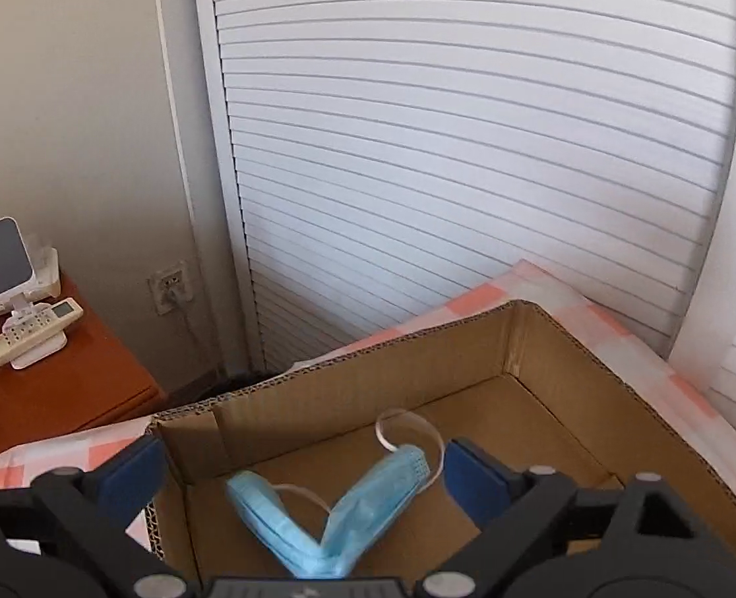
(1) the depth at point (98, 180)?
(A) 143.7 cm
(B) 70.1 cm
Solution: (B)
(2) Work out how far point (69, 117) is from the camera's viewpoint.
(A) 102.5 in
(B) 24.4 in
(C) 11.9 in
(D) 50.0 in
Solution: (B)
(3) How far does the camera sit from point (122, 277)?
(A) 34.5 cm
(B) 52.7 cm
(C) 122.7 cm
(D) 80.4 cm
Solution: (D)
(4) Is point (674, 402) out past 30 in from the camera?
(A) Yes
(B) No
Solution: (B)
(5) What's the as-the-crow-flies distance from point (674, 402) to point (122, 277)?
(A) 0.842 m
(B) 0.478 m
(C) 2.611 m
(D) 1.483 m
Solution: (A)
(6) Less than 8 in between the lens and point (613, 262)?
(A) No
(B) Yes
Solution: (A)
